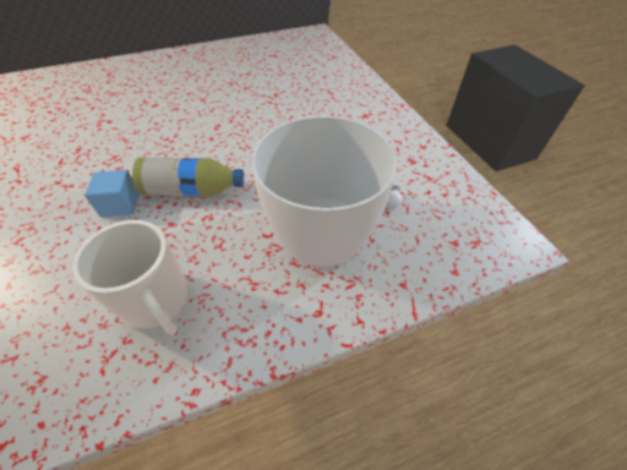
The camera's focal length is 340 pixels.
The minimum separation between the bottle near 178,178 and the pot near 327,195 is 7 centimetres.
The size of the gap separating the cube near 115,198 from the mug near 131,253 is 12 centimetres.
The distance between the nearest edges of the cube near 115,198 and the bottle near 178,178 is 1 centimetre.
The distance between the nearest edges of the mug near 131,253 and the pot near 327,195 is 12 centimetres.
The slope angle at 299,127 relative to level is 88°.
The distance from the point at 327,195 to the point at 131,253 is 30 centimetres.
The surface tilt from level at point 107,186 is 1°.
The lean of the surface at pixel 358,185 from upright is 12°.
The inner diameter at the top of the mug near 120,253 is 9 centimetres.
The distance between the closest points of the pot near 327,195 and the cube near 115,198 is 22 centimetres.
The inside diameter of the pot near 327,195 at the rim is 17 centimetres.
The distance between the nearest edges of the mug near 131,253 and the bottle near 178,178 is 13 centimetres.
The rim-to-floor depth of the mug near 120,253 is 10 centimetres.
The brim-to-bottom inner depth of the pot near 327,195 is 14 centimetres.
